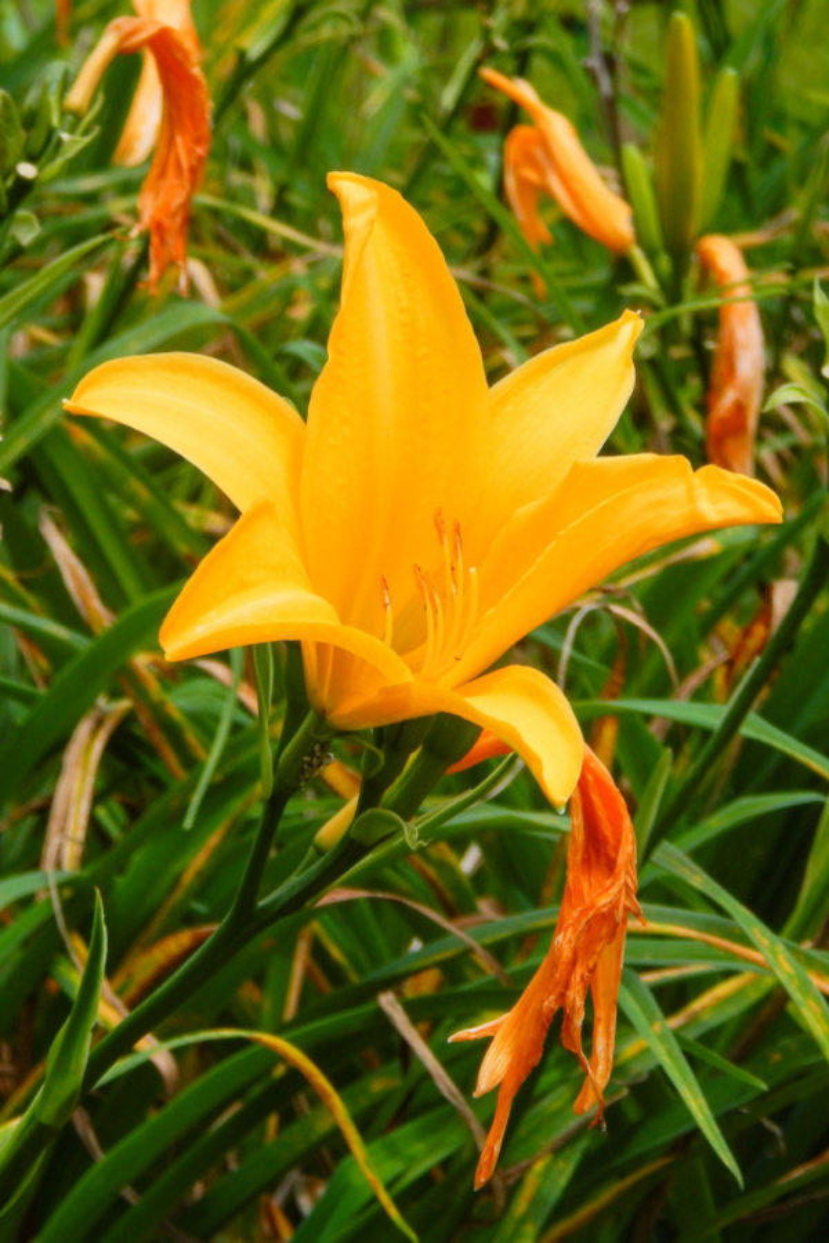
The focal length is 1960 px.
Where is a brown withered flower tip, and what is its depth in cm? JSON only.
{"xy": [572, 959], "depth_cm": 32.3}
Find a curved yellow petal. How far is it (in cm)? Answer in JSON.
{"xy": [386, 409], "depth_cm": 33.8}
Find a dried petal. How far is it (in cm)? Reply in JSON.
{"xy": [732, 361], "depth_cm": 55.5}
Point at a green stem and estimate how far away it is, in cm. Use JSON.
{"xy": [236, 914], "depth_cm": 33.2}
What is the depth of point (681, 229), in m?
0.567
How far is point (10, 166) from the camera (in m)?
0.428
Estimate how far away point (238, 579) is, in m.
0.289
